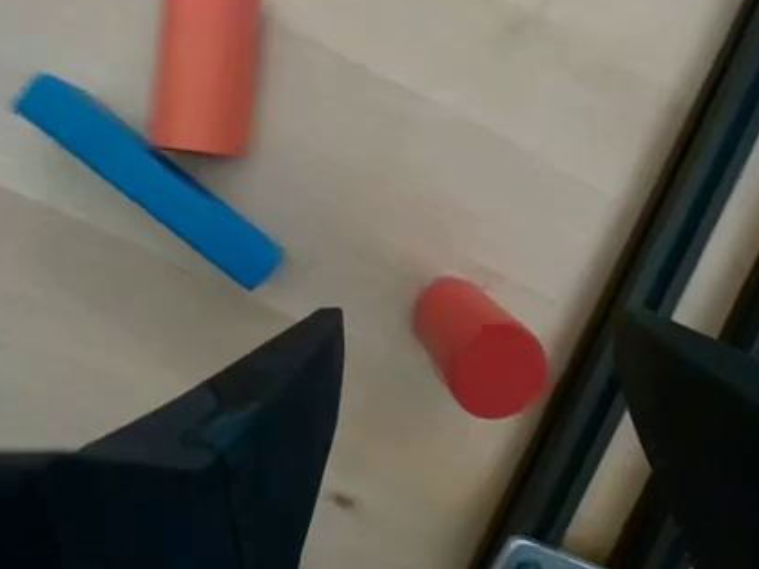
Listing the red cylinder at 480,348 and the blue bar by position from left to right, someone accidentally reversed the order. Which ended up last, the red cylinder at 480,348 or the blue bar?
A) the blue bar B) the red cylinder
A
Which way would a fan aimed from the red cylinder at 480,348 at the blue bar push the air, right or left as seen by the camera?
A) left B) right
A
